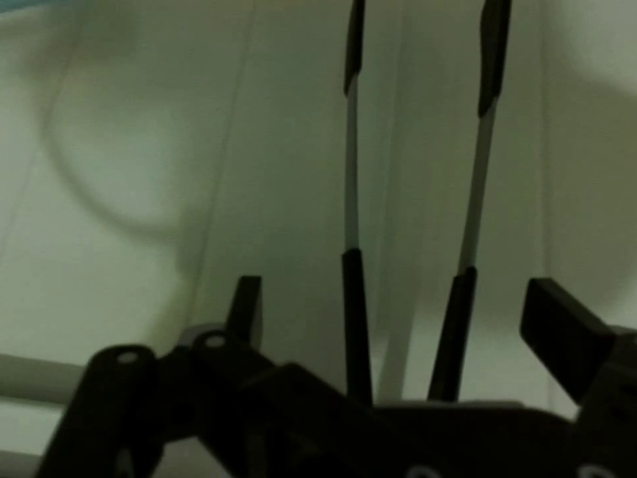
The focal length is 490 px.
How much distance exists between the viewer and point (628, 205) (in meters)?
0.268

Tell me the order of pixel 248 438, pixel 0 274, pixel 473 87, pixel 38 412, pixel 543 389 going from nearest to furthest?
pixel 248 438 → pixel 38 412 → pixel 0 274 → pixel 543 389 → pixel 473 87

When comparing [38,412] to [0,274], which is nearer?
[38,412]

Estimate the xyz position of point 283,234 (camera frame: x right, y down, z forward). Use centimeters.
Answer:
(-1.7, -0.2, 23.0)

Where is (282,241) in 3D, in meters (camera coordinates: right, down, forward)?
(-0.017, 0.001, 0.229)

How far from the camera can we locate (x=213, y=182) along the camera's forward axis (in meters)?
0.231

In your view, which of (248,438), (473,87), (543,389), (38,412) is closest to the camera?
(248,438)

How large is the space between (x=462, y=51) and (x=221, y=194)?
0.160 meters

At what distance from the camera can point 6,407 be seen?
6.63 inches

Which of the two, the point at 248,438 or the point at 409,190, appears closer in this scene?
the point at 248,438

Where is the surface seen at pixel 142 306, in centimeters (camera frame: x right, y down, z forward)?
(-7.6, 2.9, 20.9)

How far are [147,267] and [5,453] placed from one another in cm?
8.5

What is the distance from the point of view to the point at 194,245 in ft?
0.724

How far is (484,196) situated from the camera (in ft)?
0.836

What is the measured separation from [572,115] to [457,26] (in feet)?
0.269

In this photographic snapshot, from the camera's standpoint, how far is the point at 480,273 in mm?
242

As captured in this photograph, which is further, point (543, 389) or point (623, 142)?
point (623, 142)

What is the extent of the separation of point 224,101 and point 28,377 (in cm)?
15.3

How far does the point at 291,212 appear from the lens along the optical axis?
0.233 meters

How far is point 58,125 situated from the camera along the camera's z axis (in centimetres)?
22.5

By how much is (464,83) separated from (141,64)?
172 mm

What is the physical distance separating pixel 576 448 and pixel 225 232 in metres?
0.174

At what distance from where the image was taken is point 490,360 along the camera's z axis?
9.06 inches
